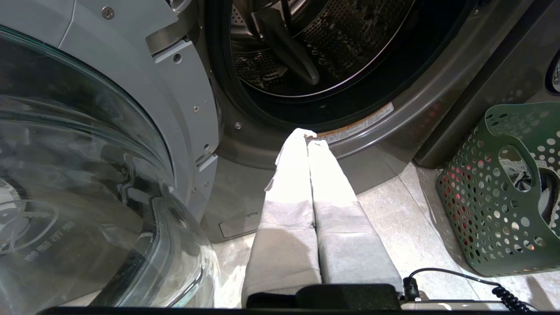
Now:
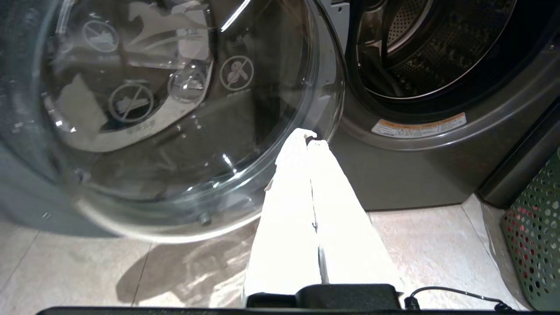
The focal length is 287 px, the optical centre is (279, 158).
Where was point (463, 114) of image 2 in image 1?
[389, 103]
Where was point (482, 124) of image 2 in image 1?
[410, 109]
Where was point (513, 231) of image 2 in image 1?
[449, 197]
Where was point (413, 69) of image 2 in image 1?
[323, 34]
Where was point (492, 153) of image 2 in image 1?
[423, 130]
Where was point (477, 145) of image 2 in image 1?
[408, 129]
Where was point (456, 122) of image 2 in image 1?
[384, 112]
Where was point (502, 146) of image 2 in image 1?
[432, 121]
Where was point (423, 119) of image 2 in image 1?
[346, 118]
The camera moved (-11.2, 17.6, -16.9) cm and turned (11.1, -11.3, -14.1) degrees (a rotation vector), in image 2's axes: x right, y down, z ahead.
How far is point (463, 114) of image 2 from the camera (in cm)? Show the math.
In image 1: (389, 103)
Lens distortion: small
With the camera's turn undone = (389, 103) rotated by (-11.1, 11.3, 14.1) degrees = (463, 195)
Disparity in y = 195 - 114 = 81 px
Pixels from centre = 195 - 158 = 37 px
Depth = (focal length · move down - pixels from centre · move ahead) / disparity = (287 · 17.6 - 37 · (-16.9)) / 81 = (5051.2 - (-625.3)) / 81 = 5676.5 / 81 = 70.1 cm
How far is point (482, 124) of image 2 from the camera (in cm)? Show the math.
In image 1: (410, 109)
Lens distortion: small
With the camera's turn undone = (410, 109) rotated by (-11.1, 11.3, 14.1) degrees = (487, 207)
Disparity in y = 207 - 124 = 83 px
Pixels from centre = 207 - 158 = 49 px
Depth = (focal length · move down - pixels from centre · move ahead) / disparity = (287 · 17.6 - 49 · (-16.9)) / 83 = (5051.2 - (-828.1)) / 83 = 5879.3 / 83 = 70.8 cm
